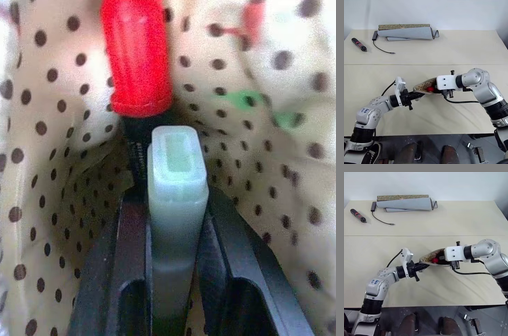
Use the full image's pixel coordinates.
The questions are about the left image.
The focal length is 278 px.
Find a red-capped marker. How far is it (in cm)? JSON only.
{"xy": [136, 59], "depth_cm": 7.4}
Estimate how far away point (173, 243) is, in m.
0.07
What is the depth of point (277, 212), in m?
0.08
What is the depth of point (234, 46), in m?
0.07
